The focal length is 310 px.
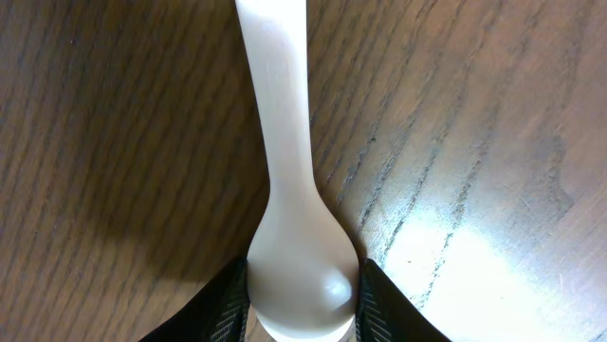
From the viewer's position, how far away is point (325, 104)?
0.08 metres

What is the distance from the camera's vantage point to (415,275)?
0.10 meters

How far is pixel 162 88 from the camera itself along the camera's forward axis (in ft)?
0.27

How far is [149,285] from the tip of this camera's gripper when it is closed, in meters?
0.05

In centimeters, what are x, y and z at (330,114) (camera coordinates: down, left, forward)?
(-1.5, -0.8, 8.4)

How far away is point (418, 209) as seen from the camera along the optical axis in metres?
0.09

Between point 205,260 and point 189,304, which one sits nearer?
point 189,304

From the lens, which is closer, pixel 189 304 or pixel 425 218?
pixel 189 304

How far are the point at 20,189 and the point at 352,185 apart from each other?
9.9cm

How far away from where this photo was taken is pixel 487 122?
0.275ft

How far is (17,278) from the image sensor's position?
0.10m

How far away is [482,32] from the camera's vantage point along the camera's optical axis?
7.8 centimetres

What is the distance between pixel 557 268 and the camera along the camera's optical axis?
9.4 centimetres

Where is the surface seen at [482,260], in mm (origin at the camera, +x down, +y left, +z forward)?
(28, -56, 94)

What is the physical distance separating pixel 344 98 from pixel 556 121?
0.06 m

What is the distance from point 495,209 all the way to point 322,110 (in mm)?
59

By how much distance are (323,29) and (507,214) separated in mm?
75

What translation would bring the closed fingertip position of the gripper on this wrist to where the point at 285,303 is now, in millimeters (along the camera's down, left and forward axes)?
(4, 4, -6)

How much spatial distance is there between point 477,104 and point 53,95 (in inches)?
4.57

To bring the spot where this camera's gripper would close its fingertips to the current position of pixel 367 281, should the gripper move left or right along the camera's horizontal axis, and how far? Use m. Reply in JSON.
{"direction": "right", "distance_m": 0.018}

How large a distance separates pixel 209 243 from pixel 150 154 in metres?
0.03

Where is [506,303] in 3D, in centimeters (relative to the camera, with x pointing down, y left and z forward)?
(4.3, -6.6, 9.8)

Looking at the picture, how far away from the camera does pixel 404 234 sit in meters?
0.09
